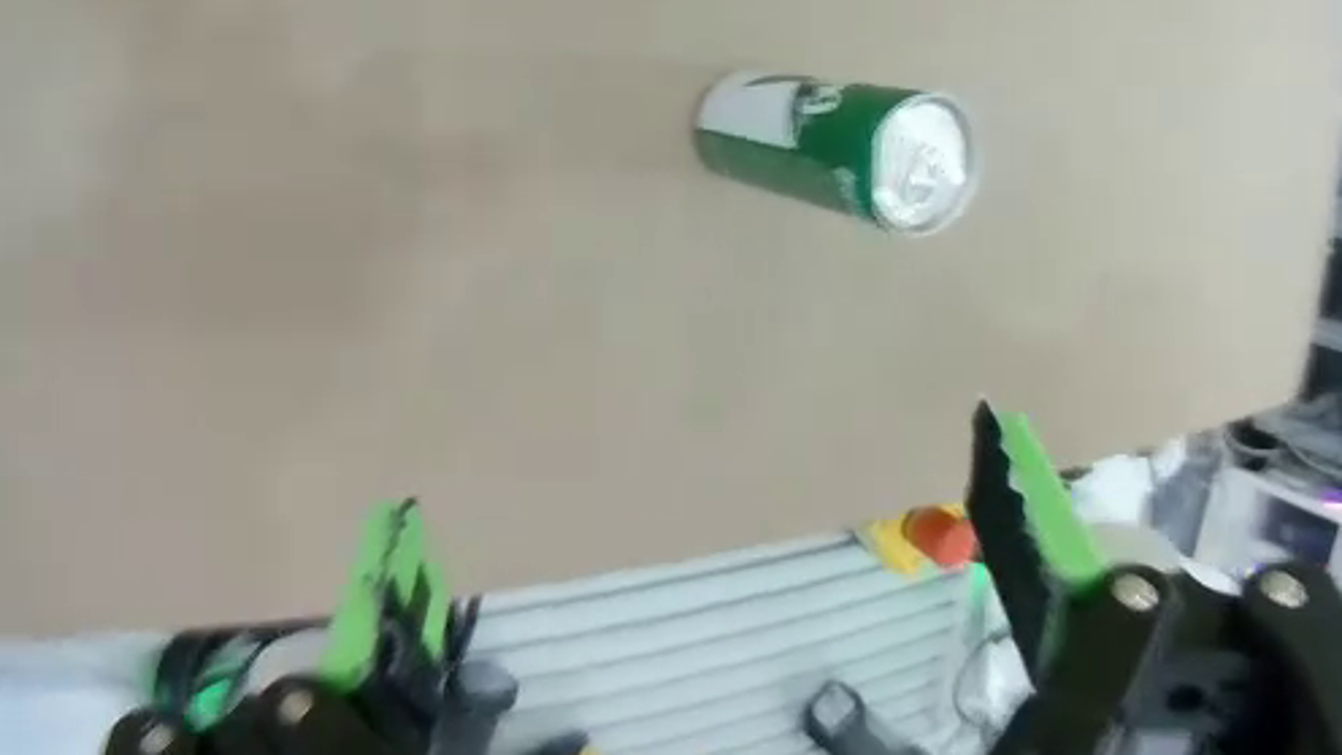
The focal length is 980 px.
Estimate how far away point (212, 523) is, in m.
0.383
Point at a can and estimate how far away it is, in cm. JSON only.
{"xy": [883, 155], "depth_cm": 33.4}
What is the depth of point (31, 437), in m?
0.340
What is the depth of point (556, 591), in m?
0.633
